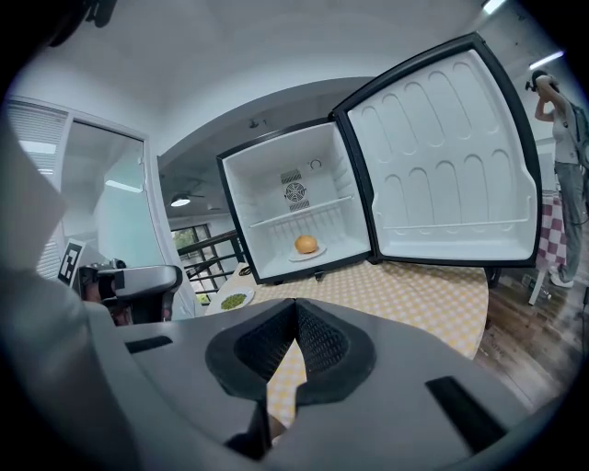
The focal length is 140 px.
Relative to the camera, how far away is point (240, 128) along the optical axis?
2233 mm

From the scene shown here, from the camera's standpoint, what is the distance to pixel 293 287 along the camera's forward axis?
0.433 metres

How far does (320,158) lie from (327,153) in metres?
0.059

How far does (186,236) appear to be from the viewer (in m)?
3.355

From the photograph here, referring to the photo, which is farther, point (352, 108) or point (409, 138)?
point (352, 108)

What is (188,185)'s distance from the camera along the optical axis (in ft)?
10.229

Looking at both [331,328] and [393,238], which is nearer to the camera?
[331,328]

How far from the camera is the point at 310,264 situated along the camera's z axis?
0.451 metres

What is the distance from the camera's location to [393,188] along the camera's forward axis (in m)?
0.285

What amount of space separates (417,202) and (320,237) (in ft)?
1.408

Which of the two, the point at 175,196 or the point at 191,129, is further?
the point at 175,196

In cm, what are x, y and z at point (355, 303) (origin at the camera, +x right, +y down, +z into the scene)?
(13.6, 16.3, 28.2)

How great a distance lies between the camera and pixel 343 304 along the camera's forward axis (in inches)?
11.53

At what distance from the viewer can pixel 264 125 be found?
7.812 ft

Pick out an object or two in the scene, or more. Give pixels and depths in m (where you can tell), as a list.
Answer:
- bun [306,244]: 0.510 m
- person [563,176]

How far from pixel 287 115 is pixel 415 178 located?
300.4cm

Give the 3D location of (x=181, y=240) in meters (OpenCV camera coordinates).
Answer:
(-3.147, 0.247, 3.216)

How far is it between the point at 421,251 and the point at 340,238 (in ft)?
1.170
